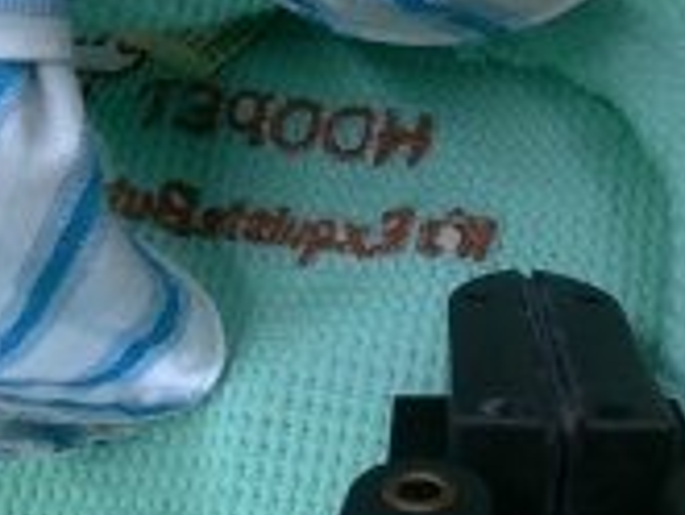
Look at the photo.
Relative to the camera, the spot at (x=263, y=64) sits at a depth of 4.7 inches.
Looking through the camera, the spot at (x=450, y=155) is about 4.3 inches away.
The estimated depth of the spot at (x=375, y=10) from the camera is 3.4 inches.
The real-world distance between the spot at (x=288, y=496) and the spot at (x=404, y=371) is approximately 0.7 inches.
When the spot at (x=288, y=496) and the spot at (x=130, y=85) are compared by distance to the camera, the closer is the spot at (x=288, y=496).
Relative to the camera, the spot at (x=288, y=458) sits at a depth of 3.7 inches.
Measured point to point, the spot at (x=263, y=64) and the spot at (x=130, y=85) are 0.7 inches apart.
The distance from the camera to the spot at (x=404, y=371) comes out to 3.8 inches.
